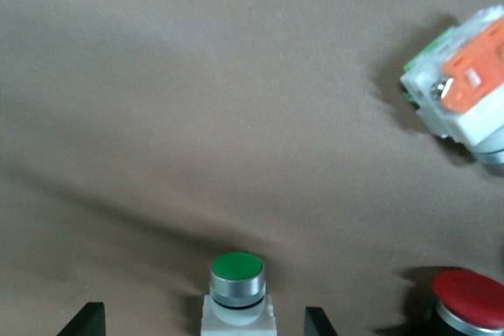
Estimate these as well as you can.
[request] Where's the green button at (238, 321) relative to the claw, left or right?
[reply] It's right for the green button at (238, 321).
